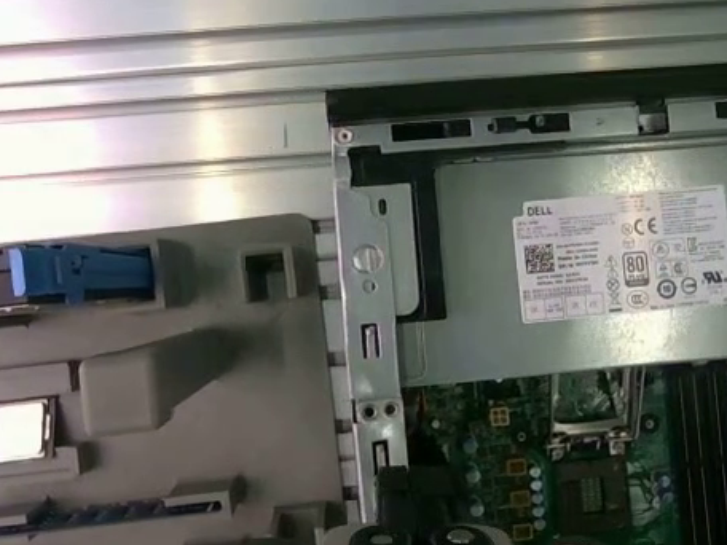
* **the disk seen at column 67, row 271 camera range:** 9.4 inches
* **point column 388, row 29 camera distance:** 15.0 inches
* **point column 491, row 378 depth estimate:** 8.7 inches
